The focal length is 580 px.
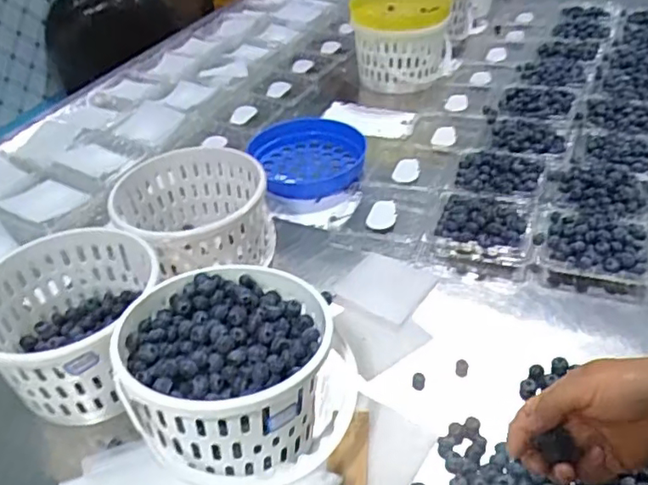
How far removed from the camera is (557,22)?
121.2cm

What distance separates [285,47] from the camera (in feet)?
4.23

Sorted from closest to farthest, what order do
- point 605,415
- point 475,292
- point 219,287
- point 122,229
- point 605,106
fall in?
1. point 605,415
2. point 219,287
3. point 122,229
4. point 475,292
5. point 605,106

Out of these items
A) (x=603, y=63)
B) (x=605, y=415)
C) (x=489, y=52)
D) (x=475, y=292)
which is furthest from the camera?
(x=489, y=52)

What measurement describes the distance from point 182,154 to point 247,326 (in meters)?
0.33

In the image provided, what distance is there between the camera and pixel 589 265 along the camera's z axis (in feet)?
2.18

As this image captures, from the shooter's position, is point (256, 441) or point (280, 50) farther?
point (280, 50)

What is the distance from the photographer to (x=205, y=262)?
66.0cm

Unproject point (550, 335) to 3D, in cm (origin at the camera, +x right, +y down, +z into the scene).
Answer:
(24.4, 10.0, 62.8)

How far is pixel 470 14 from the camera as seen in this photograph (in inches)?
50.99

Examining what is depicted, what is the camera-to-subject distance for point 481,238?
70.3cm

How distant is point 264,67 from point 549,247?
2.457ft

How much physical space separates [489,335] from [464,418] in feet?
0.34

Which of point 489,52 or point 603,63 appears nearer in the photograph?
point 603,63

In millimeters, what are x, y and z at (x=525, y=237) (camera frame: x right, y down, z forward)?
(243, -6, 704)

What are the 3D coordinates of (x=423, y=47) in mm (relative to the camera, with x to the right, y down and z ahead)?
(190, -375, 1117)

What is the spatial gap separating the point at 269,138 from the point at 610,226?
20.39 inches

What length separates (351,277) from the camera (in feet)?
2.35

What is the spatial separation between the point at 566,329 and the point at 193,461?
41.3cm

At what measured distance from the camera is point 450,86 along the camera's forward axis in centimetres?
110.9

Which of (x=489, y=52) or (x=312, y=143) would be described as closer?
(x=312, y=143)

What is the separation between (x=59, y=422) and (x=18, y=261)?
0.556 feet

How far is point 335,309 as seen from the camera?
26.91 inches
